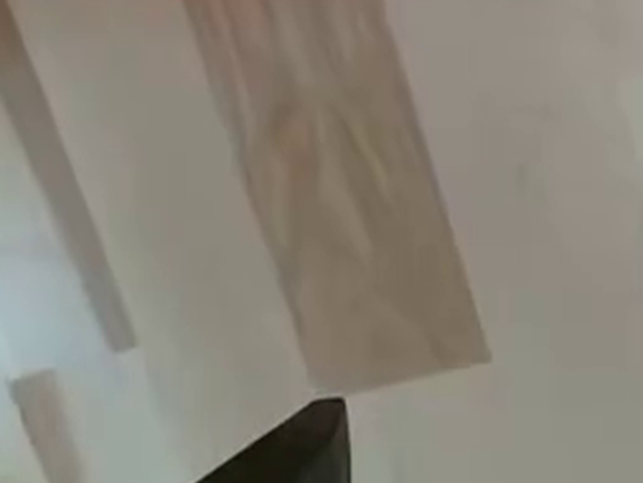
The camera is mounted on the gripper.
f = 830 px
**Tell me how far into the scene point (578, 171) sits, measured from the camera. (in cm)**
about 18.0 centimetres

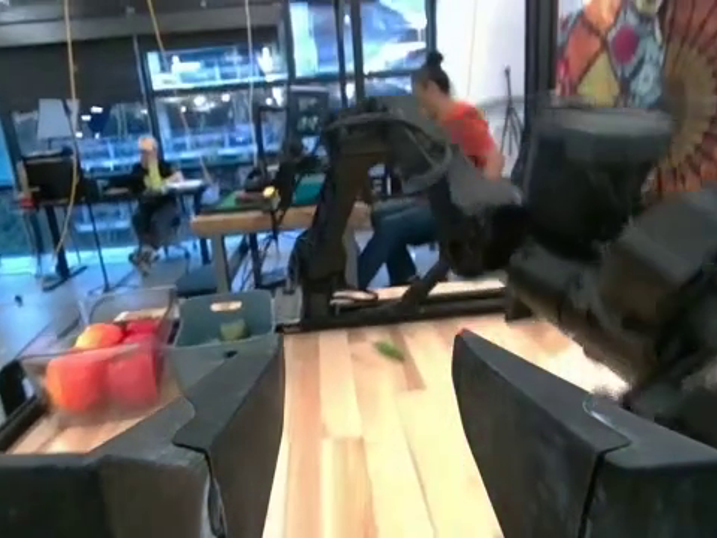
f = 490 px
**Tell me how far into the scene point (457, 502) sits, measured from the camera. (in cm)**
about 41.8 centimetres

